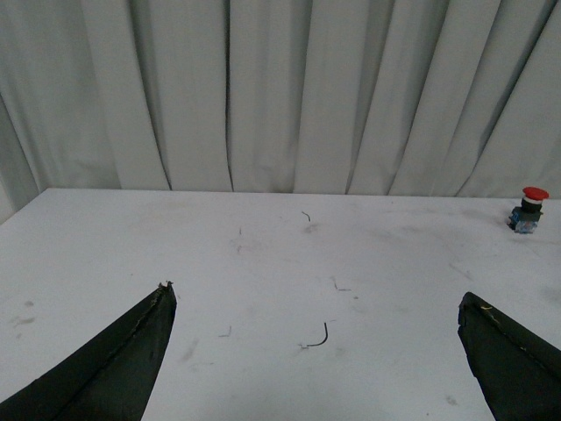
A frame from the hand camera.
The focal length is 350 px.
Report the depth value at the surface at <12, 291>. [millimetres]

Around 449 mm.

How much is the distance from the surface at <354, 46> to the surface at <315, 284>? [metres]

Around 0.361 m.

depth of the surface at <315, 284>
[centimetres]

Around 48.0 cm.

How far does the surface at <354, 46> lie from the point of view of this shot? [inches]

Around 20.8 in.

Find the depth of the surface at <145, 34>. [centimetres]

Around 52.7 cm.

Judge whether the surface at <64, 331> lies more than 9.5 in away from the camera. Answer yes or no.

Yes.

